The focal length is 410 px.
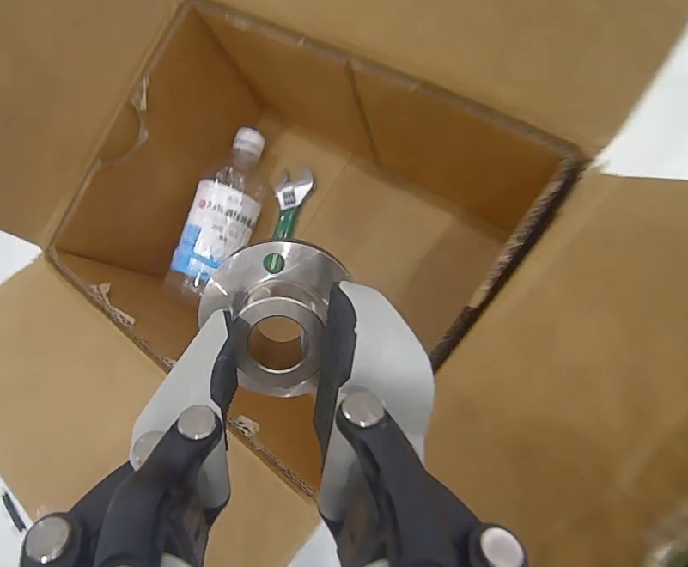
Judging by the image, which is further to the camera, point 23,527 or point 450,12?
point 23,527

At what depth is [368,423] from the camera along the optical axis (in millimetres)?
82

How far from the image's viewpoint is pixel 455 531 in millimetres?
71

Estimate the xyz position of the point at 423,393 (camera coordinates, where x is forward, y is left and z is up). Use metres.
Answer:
(0.098, -0.018, -0.026)

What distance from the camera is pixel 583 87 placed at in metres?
0.206

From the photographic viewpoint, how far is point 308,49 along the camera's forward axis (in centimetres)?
27.4

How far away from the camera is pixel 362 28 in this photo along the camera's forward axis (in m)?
0.248

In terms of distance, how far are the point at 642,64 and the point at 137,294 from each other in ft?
1.186

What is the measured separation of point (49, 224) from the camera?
0.301 m

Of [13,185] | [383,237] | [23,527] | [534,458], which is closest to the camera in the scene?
[534,458]

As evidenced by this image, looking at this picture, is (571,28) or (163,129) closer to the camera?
(571,28)

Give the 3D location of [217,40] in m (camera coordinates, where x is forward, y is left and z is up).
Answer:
(0.341, 0.105, 0.201)

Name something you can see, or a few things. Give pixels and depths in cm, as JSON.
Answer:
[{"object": "metal flange", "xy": [276, 271], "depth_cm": 13.4}]

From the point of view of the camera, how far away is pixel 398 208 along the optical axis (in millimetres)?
404

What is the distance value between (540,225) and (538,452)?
0.384ft

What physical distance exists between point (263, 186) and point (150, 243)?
12.8 centimetres

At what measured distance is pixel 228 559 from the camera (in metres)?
0.213

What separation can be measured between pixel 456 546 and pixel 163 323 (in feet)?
1.019
